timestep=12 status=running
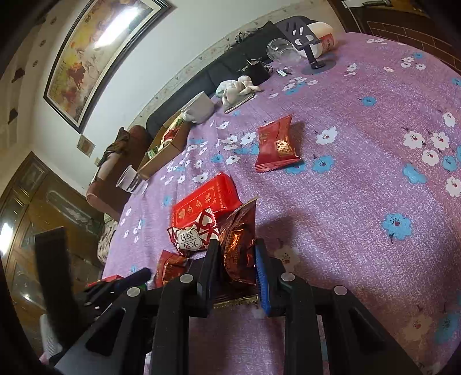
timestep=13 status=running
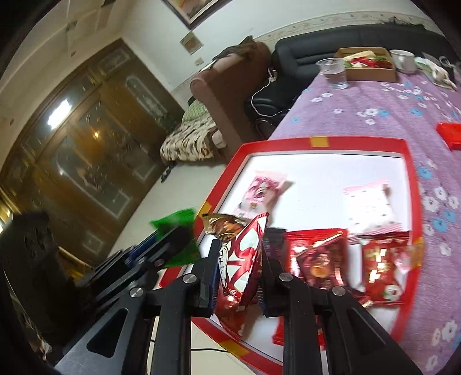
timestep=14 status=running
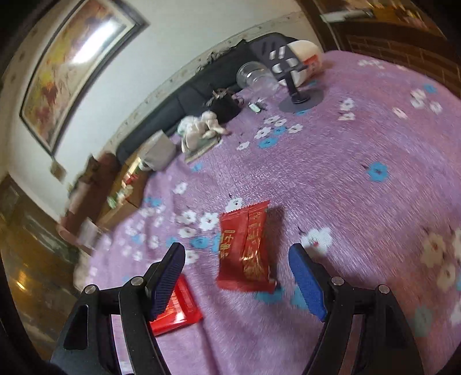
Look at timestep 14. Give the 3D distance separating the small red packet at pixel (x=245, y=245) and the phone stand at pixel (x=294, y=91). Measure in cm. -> approx 27.1 centimetres
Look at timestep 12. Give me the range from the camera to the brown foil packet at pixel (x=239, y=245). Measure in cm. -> I'd say 10.7 centimetres.
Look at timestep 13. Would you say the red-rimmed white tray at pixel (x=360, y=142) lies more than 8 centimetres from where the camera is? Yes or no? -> yes
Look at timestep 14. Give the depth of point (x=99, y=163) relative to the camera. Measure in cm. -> Depth: 121.3 centimetres.
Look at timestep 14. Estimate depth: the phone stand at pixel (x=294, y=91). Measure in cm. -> Estimated at 25.8 centimetres.
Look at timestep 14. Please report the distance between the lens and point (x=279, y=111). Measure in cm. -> Roughly 26.1 centimetres.
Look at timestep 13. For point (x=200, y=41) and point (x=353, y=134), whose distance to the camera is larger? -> point (x=200, y=41)
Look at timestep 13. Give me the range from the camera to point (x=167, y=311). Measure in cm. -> Approximately 5.2 centimetres.
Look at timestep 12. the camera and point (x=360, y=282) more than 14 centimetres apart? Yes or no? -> no
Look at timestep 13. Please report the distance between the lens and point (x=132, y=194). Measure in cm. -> Around 232.6 centimetres.
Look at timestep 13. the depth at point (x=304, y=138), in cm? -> It's roughly 23.5 centimetres from the lens.
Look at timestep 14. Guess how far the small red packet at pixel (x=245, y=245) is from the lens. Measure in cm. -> Estimated at 13.9 centimetres.
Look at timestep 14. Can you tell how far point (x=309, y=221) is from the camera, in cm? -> I'd say 13.5 centimetres.
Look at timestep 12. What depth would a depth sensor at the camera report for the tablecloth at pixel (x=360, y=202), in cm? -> It's roughly 10.9 centimetres from the lens.
